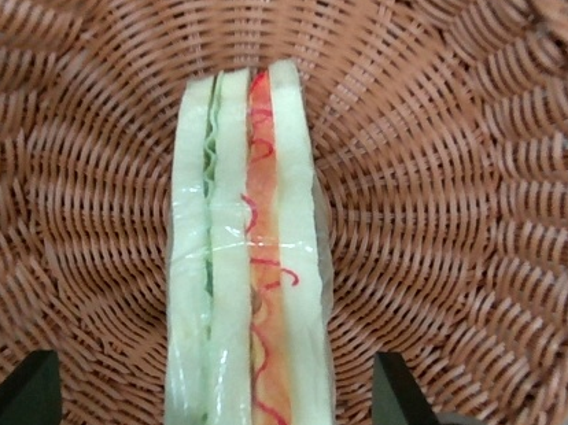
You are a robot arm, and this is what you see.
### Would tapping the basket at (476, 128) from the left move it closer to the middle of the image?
no

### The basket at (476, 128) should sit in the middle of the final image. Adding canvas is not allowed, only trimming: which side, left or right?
left

